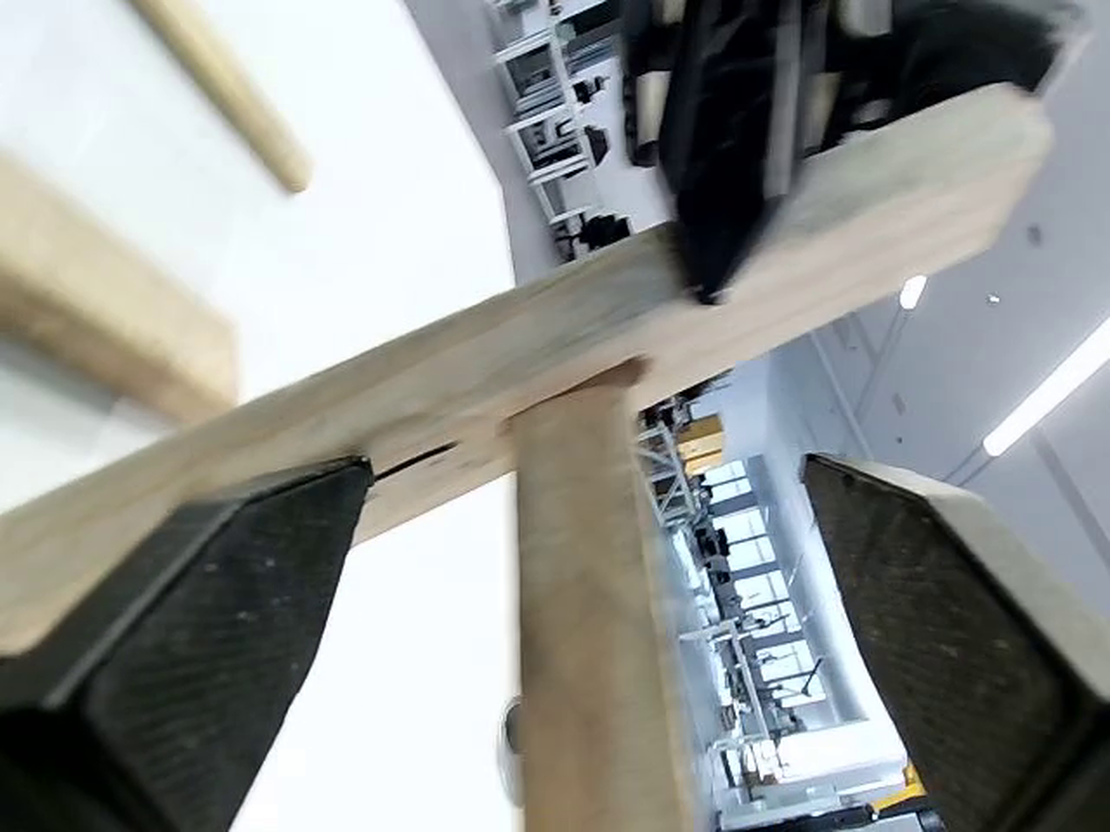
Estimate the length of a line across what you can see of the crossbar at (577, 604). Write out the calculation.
Real span ≈ 2.6 cm
Opposite edges: (520, 610), (661, 597)
Span in the image = √((661 − 520)² + (610 − 597)²) = 142 px
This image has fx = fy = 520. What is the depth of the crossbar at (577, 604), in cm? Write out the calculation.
Distance = focal length × real span / span in the image = 520 × 2.6 / 142 = 9.5 cm
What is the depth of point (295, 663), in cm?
7.3
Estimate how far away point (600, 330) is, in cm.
9.8
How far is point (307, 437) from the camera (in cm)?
9.7
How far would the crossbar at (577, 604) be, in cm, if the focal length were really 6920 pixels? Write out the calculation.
Distance = focal length × real span / span in the image = 6920 × 2.6 / 142 = 126.7 cm
